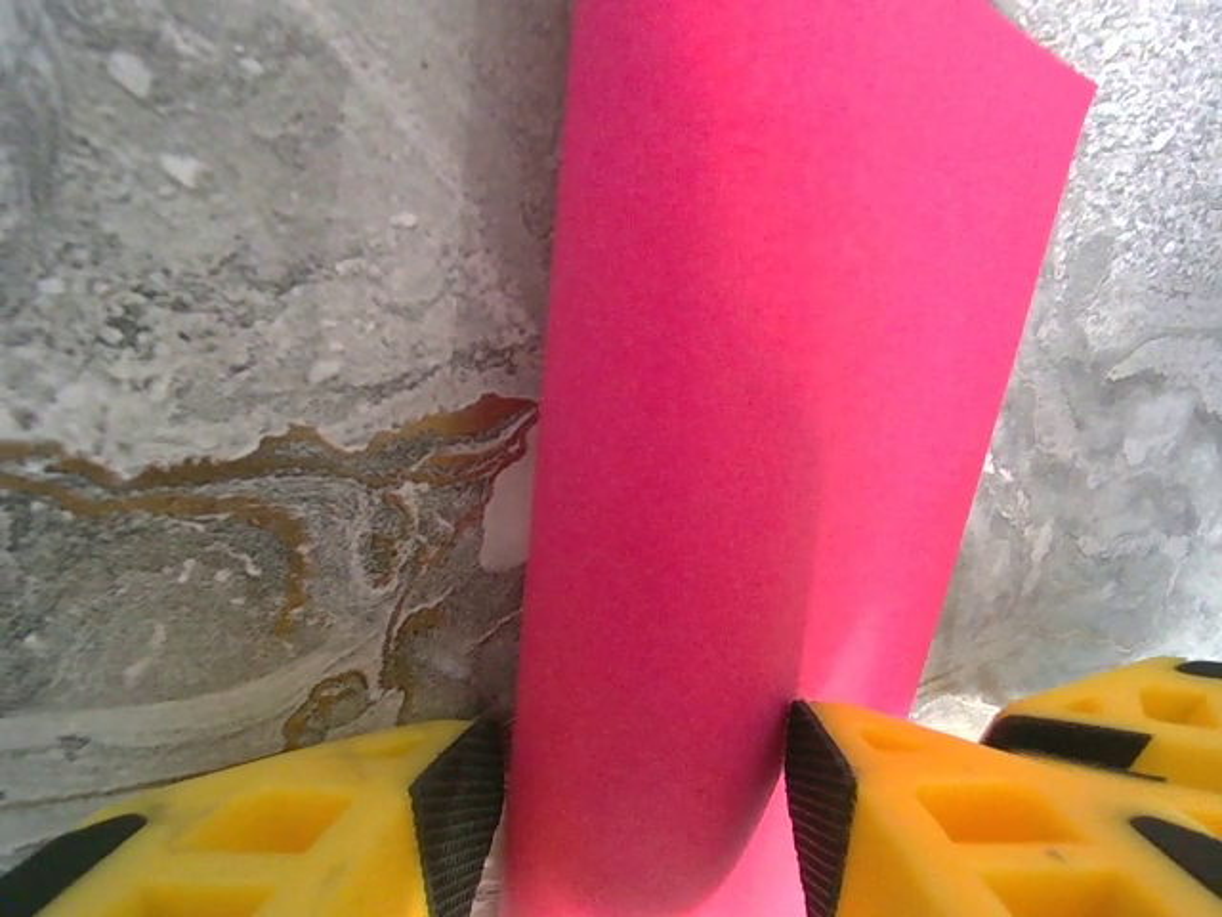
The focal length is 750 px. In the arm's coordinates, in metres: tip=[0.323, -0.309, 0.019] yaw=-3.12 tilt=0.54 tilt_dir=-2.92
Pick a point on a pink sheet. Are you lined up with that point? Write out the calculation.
Pink sheet: at (812, 186)
Where the gripper would land: (630, 741)
Offset right in the image ≈ 0.018 m
Offset up in the image ≈ 0.065 m
Image right, in the arm's axes = (cos(yaw), sin(yaw)) = (cos(-3.12), sin(-3.12)) = (-1.000, -0.022)
Image up, in the arm's axes = (-sin(yaw), cos(yaw)) = (0.022, -1.000)
Move = offset right × image right + offset up × image up = 0.018 × (-1.000, -0.022) + 0.065 × (0.022, -1.000) = (-0.017, -0.065) m
New position = tip + move = (0.323, -0.309) + (-0.017, -0.065) = (0.306, -0.374) m
Length of the move = √((-0.017)² + (-0.065)²) = 0.067 m
Lined up (within 0.02 m)? 0.067 ≥ 0.02, so no
